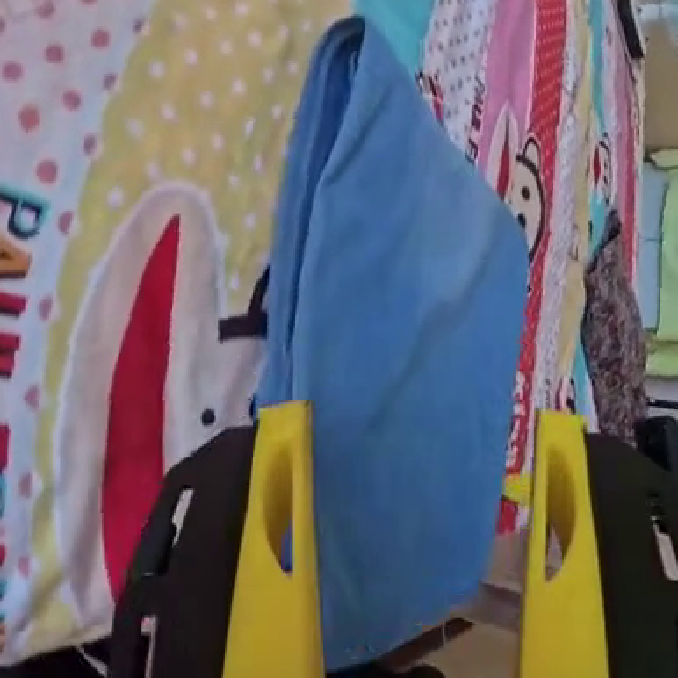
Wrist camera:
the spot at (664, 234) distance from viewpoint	204 cm
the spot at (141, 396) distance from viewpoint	21 cm
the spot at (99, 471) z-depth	20 cm
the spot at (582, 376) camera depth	86 cm
